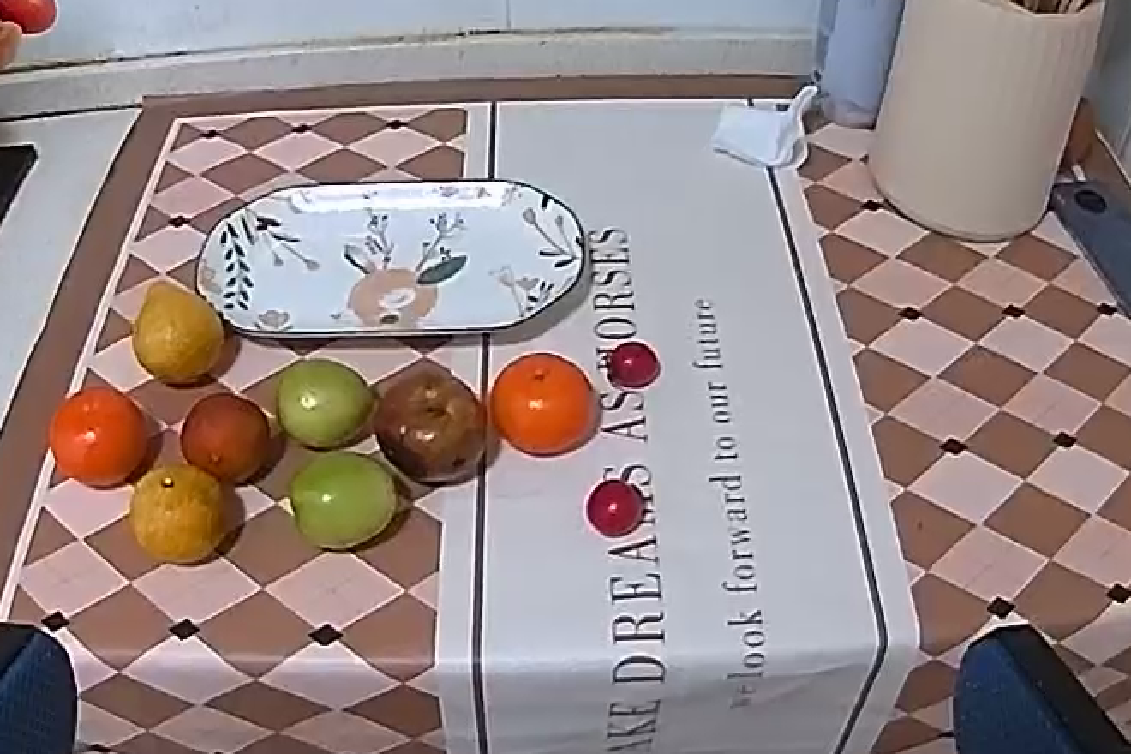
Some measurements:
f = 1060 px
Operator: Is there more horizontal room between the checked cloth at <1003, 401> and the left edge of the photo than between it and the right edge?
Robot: Yes.
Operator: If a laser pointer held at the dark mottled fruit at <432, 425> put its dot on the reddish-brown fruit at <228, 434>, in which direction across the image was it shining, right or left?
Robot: Left.
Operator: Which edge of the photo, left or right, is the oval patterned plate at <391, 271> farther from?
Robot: Right.
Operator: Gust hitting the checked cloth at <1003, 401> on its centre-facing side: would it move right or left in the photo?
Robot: Right.
